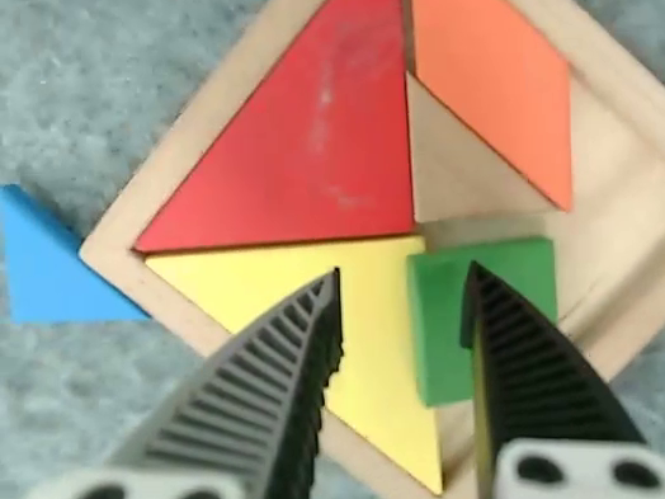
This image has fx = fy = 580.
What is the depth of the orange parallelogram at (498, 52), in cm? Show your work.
True size ~ 2.4 cm
Opposite edges: (448, 107), (527, 21)
Size in the image = sqrt((527 - 448)**2 + (107 - 21)**2) = 117 px
Distance from the camera = focal length * true size / size in the image = 580 * 2.4 / 117 = 11.9 cm
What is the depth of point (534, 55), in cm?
12.5
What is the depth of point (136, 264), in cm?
13.5
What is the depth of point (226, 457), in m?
0.08
